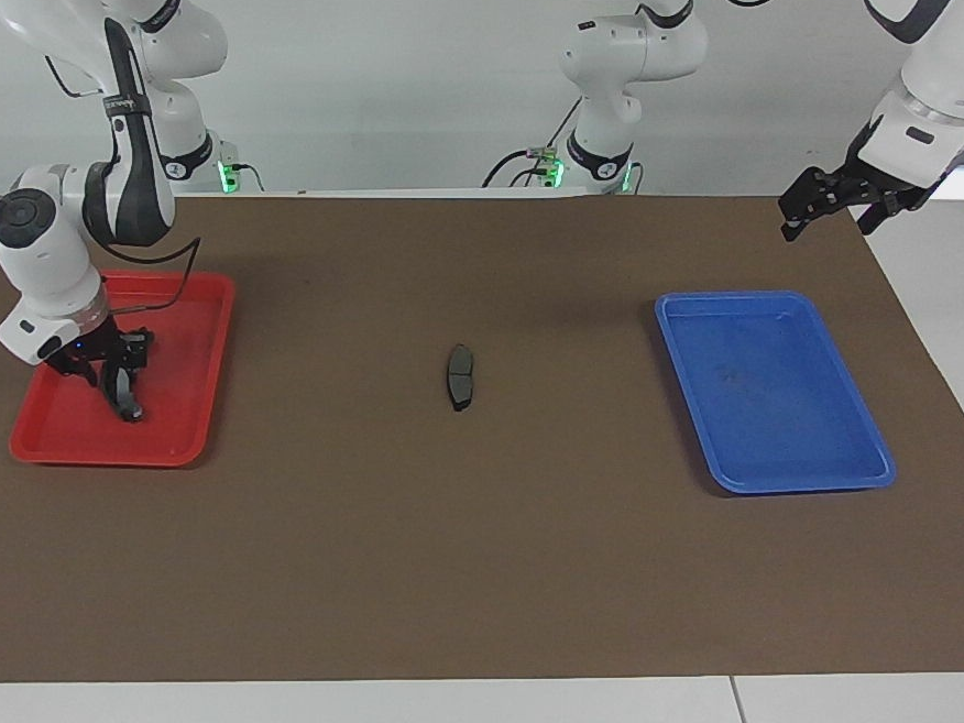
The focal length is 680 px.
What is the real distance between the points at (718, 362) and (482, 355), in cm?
36.3
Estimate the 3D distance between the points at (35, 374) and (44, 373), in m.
0.015
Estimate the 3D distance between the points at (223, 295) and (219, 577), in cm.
43.9
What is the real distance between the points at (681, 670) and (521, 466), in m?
0.303
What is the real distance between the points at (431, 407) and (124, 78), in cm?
58.4
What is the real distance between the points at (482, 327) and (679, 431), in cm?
32.7
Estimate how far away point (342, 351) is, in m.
1.047
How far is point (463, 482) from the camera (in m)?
0.926
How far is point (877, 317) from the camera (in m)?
1.108
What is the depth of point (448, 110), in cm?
184.2
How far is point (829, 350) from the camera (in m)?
1.039
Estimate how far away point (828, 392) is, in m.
1.012
